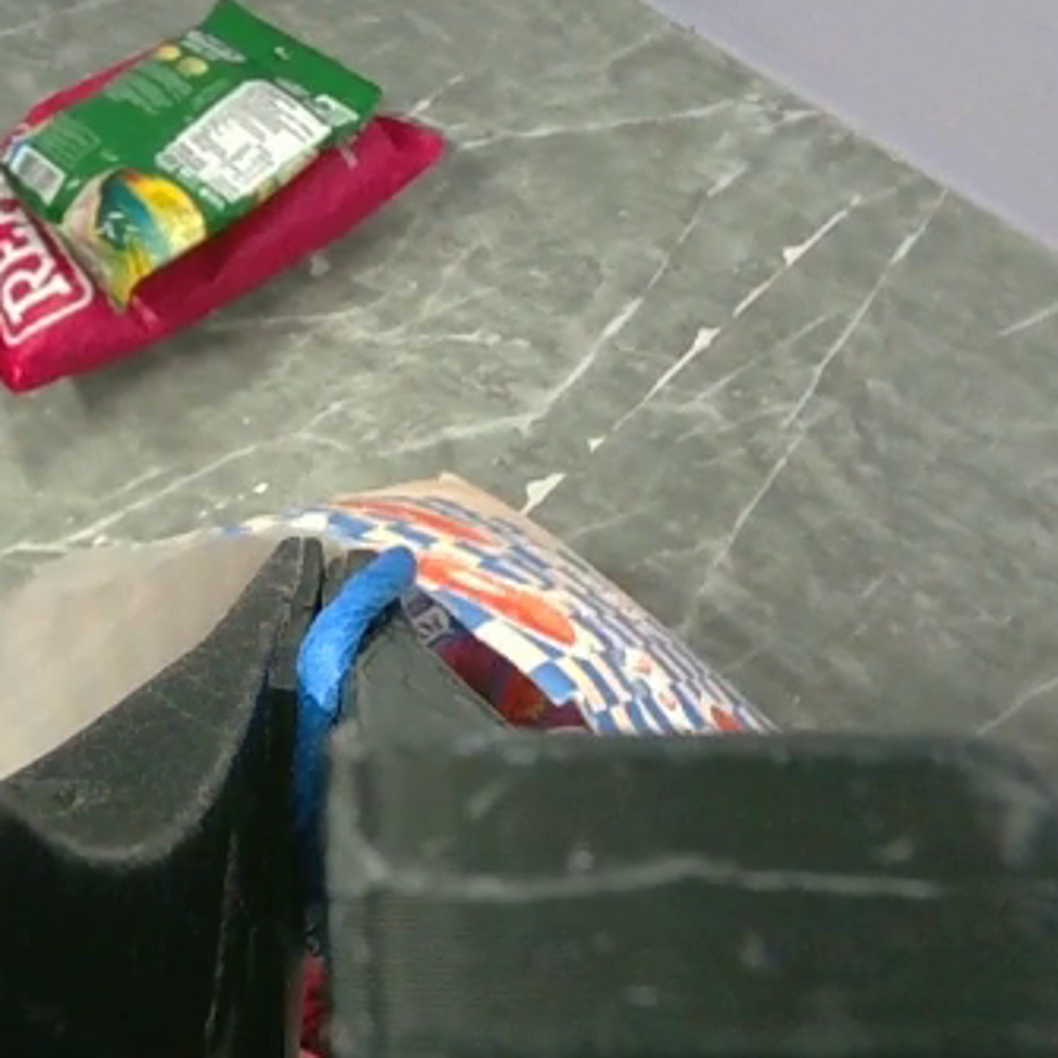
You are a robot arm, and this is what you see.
If the photo were flipped horizontally, which side would the red packet near column 55, row 330 be on, left or right?
Right
If this photo were printed as a transparency, would the green packet near column 197, row 134 appear on the left or right when viewed face-down?
Right
